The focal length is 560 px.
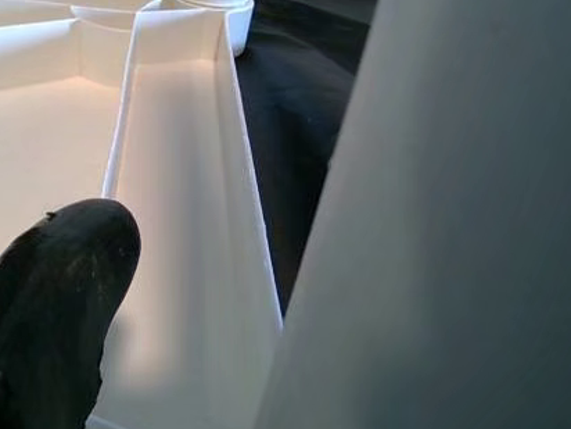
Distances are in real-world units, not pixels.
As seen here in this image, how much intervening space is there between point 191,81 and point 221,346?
0.601 ft

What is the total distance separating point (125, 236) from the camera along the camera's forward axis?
0.101 m

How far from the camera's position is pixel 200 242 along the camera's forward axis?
0.658 ft

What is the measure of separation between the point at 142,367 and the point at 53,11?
20.3 centimetres

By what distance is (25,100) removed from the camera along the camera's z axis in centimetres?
25.9

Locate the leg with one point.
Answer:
[489, 182]

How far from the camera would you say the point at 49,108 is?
0.258 meters

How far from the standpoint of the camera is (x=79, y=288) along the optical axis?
0.252ft

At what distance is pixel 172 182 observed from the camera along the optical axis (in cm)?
22.8

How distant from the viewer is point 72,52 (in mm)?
275

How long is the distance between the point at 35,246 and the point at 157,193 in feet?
0.476

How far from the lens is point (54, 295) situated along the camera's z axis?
0.071 m

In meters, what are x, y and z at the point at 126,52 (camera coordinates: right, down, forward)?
(-0.080, -0.082, 0.273)

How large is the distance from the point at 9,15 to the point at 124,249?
0.228m

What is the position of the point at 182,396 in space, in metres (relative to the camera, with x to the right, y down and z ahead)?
(-0.027, 0.046, 0.147)
